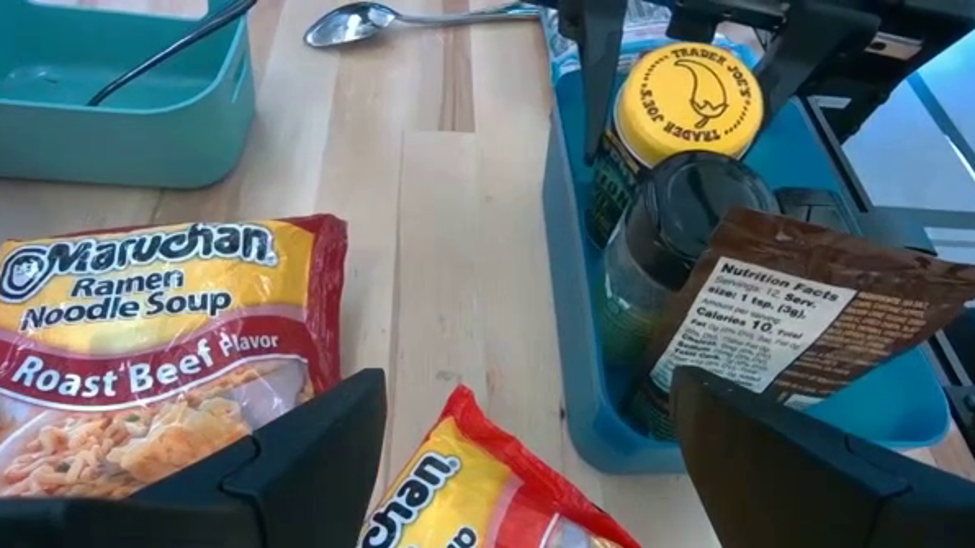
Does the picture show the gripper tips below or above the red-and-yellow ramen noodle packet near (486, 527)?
above
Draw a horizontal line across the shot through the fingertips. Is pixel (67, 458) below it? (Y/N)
Y
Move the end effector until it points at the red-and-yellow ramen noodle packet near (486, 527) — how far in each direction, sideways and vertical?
11 mm left, 73 mm down
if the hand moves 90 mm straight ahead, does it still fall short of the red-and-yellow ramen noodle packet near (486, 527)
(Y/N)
N
